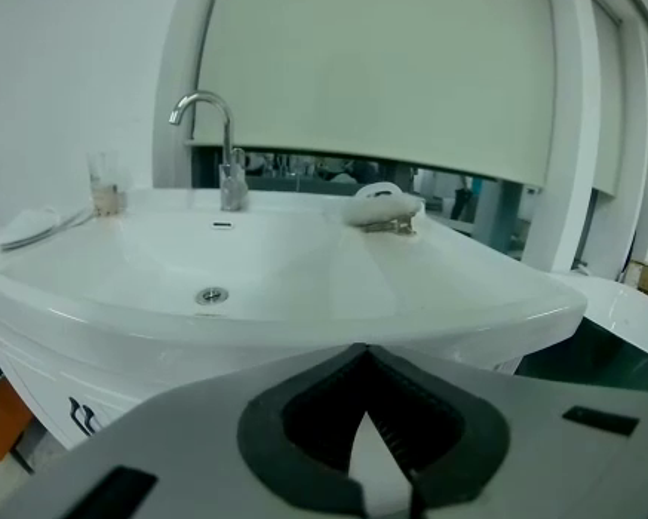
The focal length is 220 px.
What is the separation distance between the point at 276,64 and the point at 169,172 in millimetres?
481

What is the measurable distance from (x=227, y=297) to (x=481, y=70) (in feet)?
3.725

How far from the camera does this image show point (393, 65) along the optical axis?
1.888 feet

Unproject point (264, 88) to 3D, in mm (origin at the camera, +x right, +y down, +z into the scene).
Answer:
(-211, -545, 606)

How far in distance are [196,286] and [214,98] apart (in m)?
0.386

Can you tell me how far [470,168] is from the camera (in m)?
0.726

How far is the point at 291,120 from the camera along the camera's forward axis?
65.4 centimetres

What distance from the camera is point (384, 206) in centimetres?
45.4

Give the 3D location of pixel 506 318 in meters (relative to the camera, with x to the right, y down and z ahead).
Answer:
(0.131, 0.047, 0.131)

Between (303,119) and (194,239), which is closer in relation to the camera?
(194,239)

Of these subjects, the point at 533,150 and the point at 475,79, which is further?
the point at 533,150

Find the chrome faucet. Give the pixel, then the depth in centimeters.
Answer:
(233,183), 46.0 centimeters

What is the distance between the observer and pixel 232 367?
0.135m

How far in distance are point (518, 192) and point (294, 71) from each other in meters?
1.418

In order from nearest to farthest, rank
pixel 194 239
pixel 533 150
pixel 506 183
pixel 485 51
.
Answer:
pixel 194 239 < pixel 485 51 < pixel 533 150 < pixel 506 183

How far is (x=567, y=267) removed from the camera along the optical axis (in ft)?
2.514

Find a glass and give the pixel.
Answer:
(106, 181)

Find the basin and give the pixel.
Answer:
(258, 267)

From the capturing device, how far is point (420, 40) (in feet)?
1.736

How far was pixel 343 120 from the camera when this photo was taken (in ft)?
2.155

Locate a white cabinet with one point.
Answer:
[42,371]
